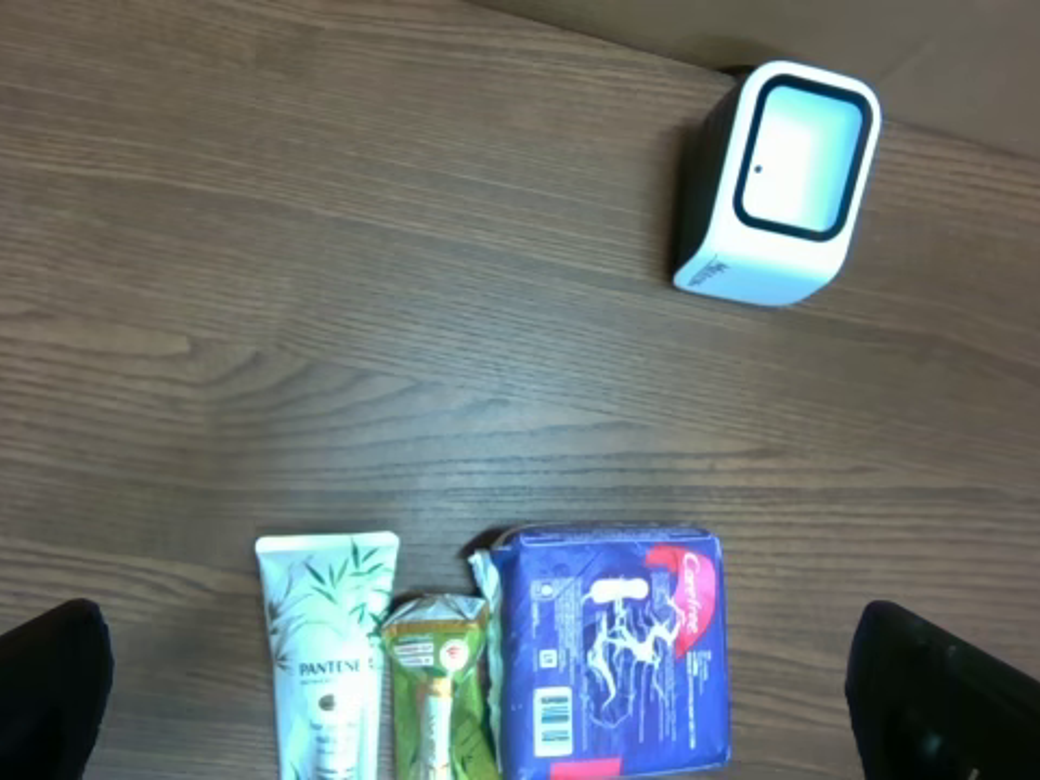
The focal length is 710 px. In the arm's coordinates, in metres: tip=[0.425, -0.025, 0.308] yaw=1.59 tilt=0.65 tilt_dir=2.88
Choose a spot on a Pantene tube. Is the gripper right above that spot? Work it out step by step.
Pantene tube: pixel (326, 573)
Where the gripper would land: (350, 538)
Offset right in the picture ≈ -0.012 m
Offset up in the picture ≈ -0.019 m
Picture right, in the arm's axes = (cos(yaw), sin(yaw)) = (cos(1.59), sin(1.59)) = (-0.019, 1.000)
Picture up, in the arm's axes = (-sin(yaw), cos(yaw)) = (-1.000, -0.019)
Move = offset right × picture right + offset up × picture up = -0.012 × (-0.019, 1.000) + (-0.019) × (-1.000, -0.019) = (0.019, -0.012) m
New position = tip + move = (0.425, -0.025) + (0.019, -0.012) = (0.444, -0.037) m
Distance to move = √(0.019² + (-0.012)²) = 0.022 m
Lined up (within 0.02 m)? 0.022 ≥ 0.02, so no
